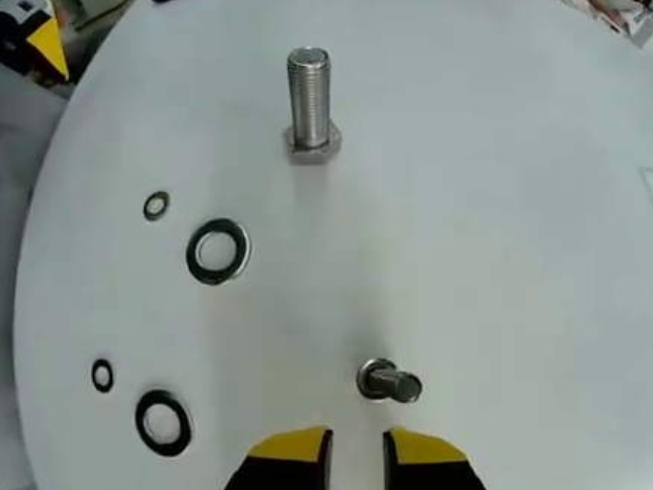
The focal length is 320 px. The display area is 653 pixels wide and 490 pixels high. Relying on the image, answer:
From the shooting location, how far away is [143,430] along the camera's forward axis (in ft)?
0.403

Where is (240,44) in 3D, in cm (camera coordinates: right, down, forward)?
(-7.4, -17.4, 22.6)

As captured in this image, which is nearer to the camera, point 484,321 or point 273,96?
point 484,321

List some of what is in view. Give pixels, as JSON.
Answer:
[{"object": "small bolt", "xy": [387, 381]}]

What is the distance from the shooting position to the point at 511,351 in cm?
13.6

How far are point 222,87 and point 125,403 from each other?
0.695 ft

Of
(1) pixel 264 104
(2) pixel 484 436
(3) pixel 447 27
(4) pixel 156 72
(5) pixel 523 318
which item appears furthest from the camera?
(3) pixel 447 27

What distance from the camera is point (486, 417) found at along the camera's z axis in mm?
124

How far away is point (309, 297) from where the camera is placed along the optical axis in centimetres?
14.8

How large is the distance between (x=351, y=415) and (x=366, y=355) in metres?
0.029

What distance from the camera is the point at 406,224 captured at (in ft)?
0.530

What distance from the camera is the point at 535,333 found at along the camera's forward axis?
139mm

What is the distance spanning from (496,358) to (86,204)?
269 millimetres

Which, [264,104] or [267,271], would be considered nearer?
[267,271]

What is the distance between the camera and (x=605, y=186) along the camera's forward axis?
0.179 meters

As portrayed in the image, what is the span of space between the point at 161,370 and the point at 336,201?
126mm

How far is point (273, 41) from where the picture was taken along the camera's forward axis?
22.6cm

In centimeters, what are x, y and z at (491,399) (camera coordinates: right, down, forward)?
(8.2, 7.4, 12.8)
